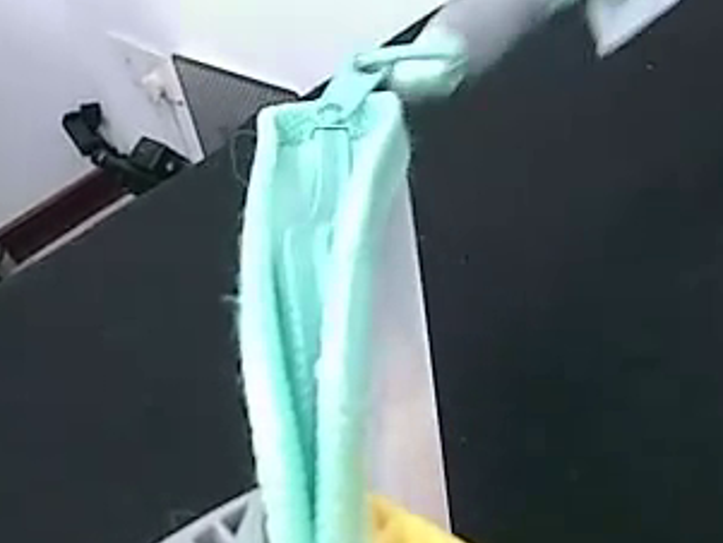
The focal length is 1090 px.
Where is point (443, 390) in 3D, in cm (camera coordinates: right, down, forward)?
(3.1, 4.6, 41.8)

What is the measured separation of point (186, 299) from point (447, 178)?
13.6cm

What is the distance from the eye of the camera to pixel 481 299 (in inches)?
17.85

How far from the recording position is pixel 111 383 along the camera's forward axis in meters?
0.465

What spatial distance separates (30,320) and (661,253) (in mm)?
287

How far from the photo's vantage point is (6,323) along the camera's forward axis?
0.514 metres

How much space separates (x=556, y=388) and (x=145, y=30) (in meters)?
1.319

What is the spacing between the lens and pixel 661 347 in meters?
0.411

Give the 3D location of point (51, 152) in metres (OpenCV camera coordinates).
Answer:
(-0.519, -0.199, 1.839)

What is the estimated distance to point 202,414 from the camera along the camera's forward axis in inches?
17.26

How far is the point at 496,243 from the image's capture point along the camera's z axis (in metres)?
0.479

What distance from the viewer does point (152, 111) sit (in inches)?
68.69

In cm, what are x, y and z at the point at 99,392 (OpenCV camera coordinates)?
(-11.2, 5.2, 46.2)

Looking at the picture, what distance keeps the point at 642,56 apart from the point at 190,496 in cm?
32.4

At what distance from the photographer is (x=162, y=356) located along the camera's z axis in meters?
0.471

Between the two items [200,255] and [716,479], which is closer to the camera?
[716,479]

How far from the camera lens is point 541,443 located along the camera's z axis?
38.9cm

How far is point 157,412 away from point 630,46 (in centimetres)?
31.0

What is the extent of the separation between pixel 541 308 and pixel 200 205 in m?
0.197
